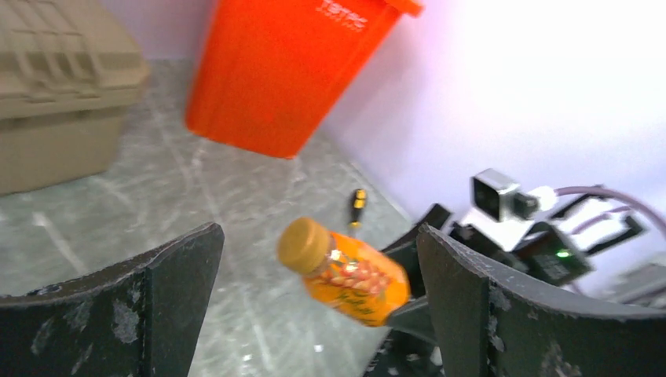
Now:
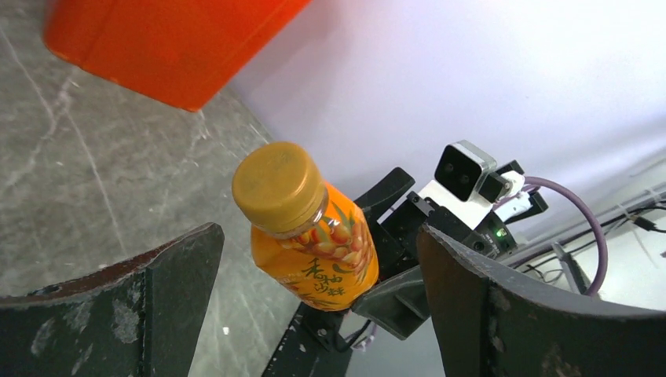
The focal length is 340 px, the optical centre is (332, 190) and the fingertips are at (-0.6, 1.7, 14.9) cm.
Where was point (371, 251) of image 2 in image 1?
[386, 279]
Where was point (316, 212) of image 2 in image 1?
[326, 257]
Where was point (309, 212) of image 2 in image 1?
[319, 258]
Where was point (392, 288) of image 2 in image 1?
[418, 306]
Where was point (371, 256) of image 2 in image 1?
[387, 283]
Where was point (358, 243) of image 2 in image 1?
[363, 275]
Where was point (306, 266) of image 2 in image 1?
[337, 294]
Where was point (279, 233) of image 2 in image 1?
[308, 274]
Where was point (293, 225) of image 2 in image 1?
[312, 268]
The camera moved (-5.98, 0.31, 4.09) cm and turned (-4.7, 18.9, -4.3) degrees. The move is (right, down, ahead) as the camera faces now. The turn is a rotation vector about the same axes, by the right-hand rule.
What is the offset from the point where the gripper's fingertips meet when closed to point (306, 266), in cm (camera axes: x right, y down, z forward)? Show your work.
Same point in image 1: (337, 294)
Lens distortion: small
With the camera's turn undone = (337, 294) rotated by (4.7, -18.9, 4.3) degrees = (215, 265)
Parallax in x = 215 - 306 = -91 px
Pixels from centre = 215 - 332 = -117 px
Depth = (focal length × move right - pixels from centre × move ahead) / parallax = (340 × (-5.98) - (-117) × 4.09) / (-91) = (-2033.2 - (-478.53)) / (-91) = -1554.67 / (-91) = 17.1 cm
Right of the camera = (x - centre x) × depth / focal length = (306 - 332) × 17.1 / 340 = -1.3 cm
Down from the camera = (y - centre y) × depth / focal length = (266 - 190) × 17.1 / 340 = 3.8 cm
From the fingertips = (right, down, depth) - fingertips = (-1.3, 3.8, 17.1) - (-0.6, 1.7, 14.9) = (-0.7, 2.1, 2.2) cm
Between the fingers? no
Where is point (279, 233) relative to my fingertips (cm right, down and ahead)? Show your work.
Same point in image 1: (308, 274)
Lens distortion: small
With the camera's turn undone = (308, 274) rotated by (4.7, -18.9, 4.3) degrees = (184, 244)
Parallax in x = 184 - 279 = -95 px
Pixels from centre = 184 - 332 = -148 px
Depth = (focal length × move right - pixels from centre × move ahead) / parallax = (340 × (-5.98) - (-148) × 4.09) / (-95) = (-2033.2 - (-605.32)) / (-95) = -1427.88 / (-95) = 15.0 cm
Right of the camera = (x - centre x) × depth / focal length = (279 - 332) × 15.0 / 340 = -2.3 cm
Down from the camera = (y - centre y) × depth / focal length = (233 - 190) × 15.0 / 340 = 1.9 cm
From the fingertips = (right, down, depth) - fingertips = (-2.3, 1.9, 15.0) - (-0.6, 1.7, 14.9) = (-1.7, 0.2, 0.1) cm
Between the fingers? yes
